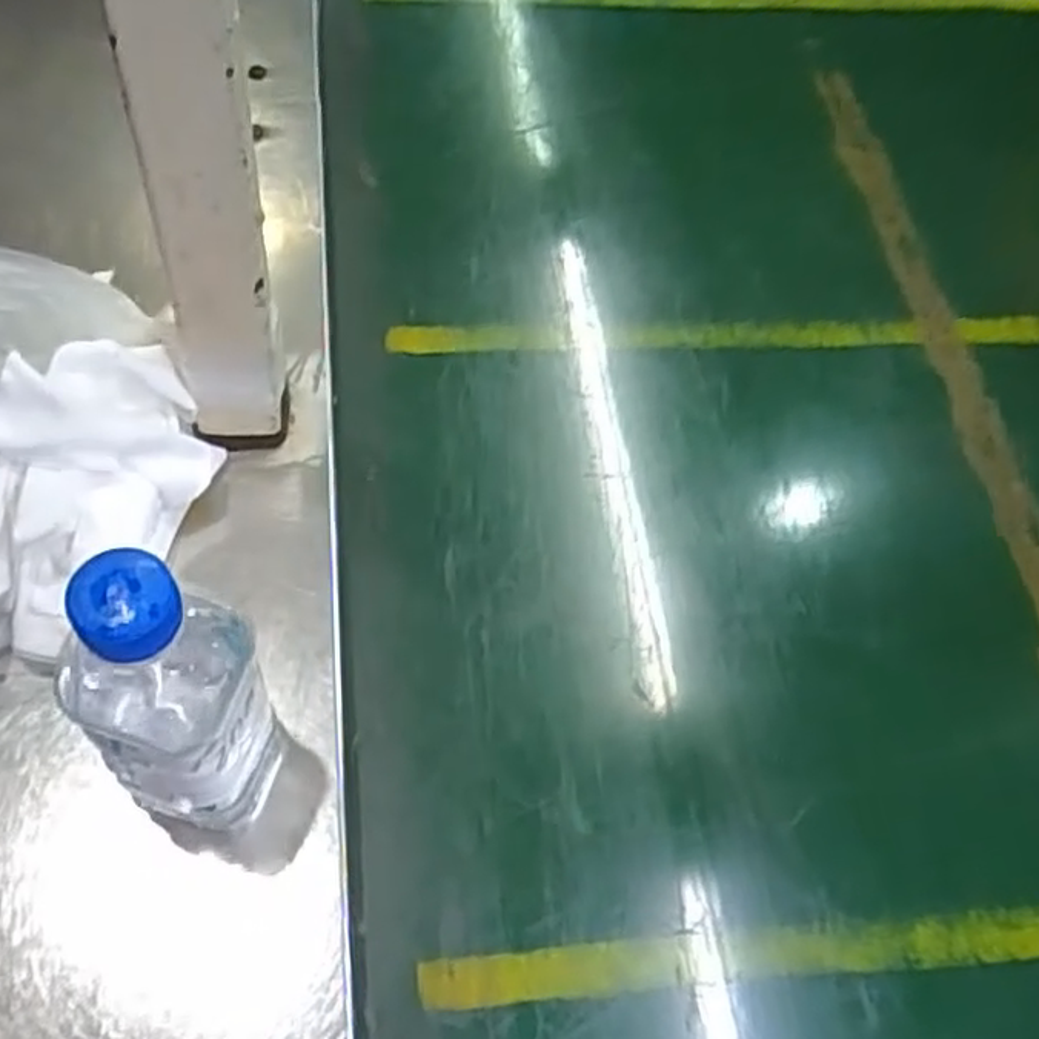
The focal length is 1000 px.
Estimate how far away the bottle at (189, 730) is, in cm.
36.9
